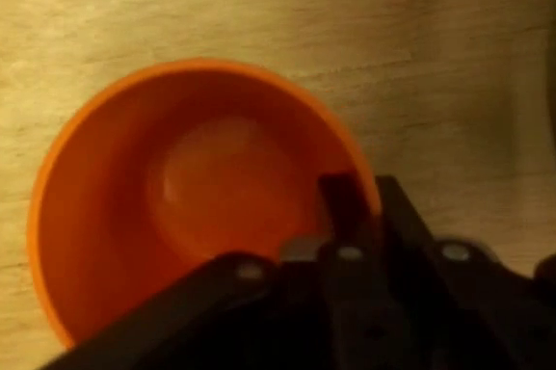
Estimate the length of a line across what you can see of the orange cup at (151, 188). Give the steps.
Real span: about 7.6 cm
Endpoints: (27, 241), (329, 113)
Span in pixels = sqrt((329 - 27)^2 + (241 - 113)^2) = 328 px
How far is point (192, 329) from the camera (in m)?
0.104
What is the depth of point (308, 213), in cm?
21.5
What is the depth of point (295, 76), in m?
0.232
